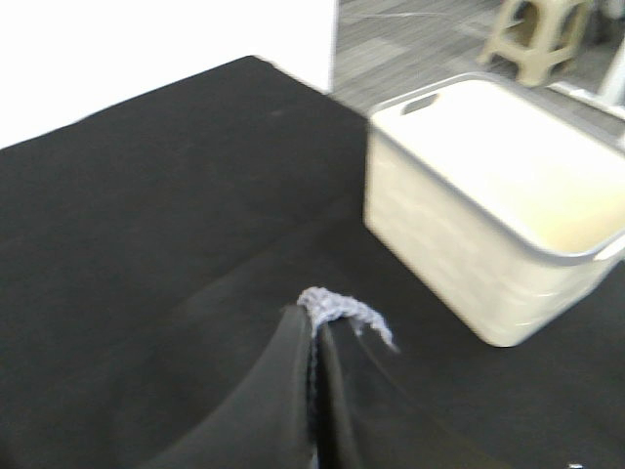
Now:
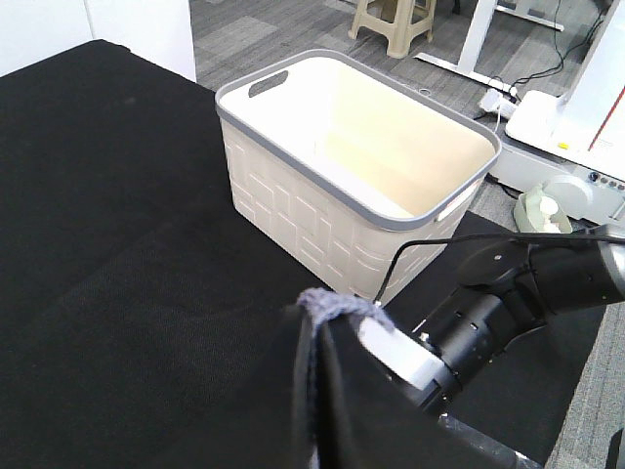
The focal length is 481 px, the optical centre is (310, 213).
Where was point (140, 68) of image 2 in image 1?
[286, 83]
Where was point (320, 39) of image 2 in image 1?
[449, 63]
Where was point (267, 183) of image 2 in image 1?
[407, 201]
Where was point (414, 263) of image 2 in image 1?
[561, 303]
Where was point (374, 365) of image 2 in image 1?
on the gripper
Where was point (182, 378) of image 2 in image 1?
hidden
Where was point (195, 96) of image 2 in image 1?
[333, 112]
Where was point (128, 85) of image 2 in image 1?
[275, 98]
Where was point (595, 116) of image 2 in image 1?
out of view
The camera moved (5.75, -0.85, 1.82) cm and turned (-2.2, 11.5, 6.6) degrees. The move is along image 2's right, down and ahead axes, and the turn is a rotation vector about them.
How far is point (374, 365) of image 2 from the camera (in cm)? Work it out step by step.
Match in image 1: it moves with the camera, so can't triangulate
Estimated depth ≈ 8.8 cm
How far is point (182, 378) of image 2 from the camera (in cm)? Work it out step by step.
Match in image 1: hidden, so can't triangulate
Estimated depth ≈ 59.9 cm
